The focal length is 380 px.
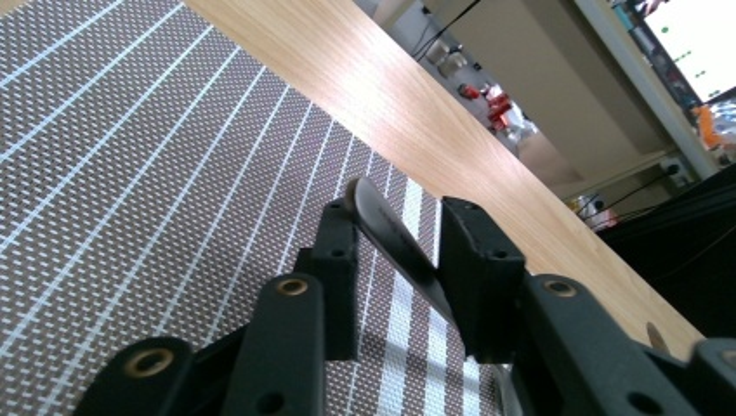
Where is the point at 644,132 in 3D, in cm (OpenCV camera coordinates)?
(113.1, -31.1, 152.8)

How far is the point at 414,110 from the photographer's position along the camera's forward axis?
0.789ft

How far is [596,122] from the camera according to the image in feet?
5.091

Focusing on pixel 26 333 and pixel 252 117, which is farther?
pixel 252 117

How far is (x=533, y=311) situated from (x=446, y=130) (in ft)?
0.674

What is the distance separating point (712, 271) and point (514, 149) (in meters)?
1.283

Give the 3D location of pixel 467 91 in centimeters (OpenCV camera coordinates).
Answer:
(57.7, -68.1, 217.9)

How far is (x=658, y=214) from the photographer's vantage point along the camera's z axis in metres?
1.299

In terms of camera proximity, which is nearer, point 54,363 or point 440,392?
point 54,363

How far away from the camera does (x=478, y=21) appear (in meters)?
1.350

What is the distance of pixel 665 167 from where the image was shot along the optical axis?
1.595 metres

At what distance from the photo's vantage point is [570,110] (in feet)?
5.036

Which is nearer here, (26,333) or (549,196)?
(26,333)

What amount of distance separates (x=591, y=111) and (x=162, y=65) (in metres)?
1.733

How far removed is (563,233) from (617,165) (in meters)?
1.682

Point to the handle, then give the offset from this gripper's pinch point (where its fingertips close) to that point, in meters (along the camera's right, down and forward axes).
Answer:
[391, 238], offset (-0.003, 0.001, -0.012)

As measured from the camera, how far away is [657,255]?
4.274ft

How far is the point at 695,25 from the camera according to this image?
4.971 feet
